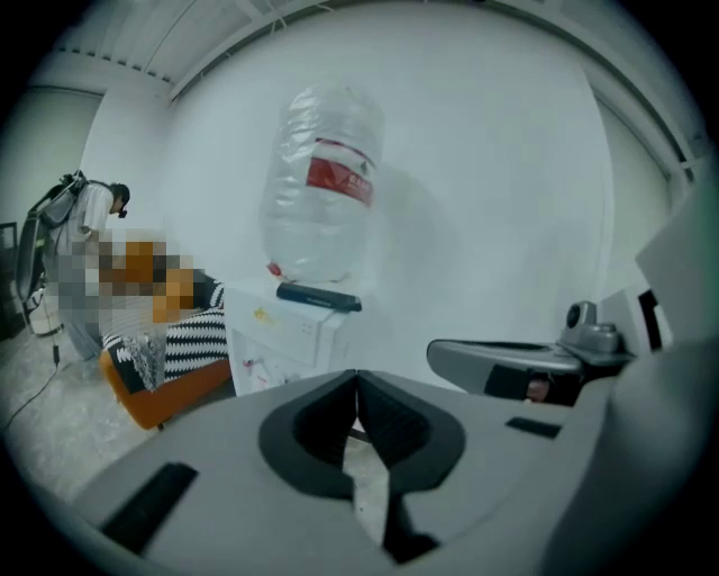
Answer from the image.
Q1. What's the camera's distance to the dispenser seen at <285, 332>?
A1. roughly 303 mm

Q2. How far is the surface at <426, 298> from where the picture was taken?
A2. roughly 534 mm

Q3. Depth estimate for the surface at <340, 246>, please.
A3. roughly 365 mm

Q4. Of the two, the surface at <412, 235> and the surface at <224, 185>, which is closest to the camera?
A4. the surface at <412, 235>

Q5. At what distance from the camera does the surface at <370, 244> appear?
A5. roughly 549 mm

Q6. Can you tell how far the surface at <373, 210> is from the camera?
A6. roughly 524 mm

